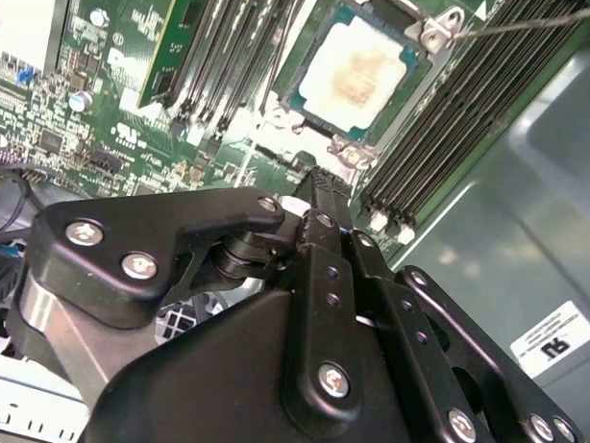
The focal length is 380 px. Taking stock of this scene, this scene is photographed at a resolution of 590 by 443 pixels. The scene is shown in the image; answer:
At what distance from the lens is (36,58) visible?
18.4cm

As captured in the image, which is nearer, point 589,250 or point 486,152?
point 589,250

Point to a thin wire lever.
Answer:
[530, 26]

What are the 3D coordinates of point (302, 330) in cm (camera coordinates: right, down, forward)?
(0.1, 2.0, 7.1)

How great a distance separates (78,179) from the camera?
0.755 ft

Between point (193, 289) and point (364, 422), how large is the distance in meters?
0.054

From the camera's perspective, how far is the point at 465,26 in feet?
0.592

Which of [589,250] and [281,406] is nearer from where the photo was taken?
[281,406]

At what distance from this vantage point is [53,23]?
0.577 ft

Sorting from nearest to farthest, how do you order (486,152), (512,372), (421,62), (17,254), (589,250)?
1. (512,372)
2. (589,250)
3. (421,62)
4. (486,152)
5. (17,254)

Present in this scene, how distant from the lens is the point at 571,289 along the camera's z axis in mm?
143

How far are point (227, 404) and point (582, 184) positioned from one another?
0.559ft

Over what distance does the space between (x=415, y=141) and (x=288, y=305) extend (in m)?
0.159

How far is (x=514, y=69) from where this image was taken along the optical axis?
0.189 metres

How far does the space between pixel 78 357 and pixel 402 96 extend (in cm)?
18.6

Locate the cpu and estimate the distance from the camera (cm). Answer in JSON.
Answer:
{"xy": [358, 74], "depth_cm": 18.7}

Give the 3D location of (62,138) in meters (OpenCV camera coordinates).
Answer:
(-0.133, -0.047, 0.215)

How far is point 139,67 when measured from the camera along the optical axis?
0.634 ft

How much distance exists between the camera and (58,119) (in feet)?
0.686
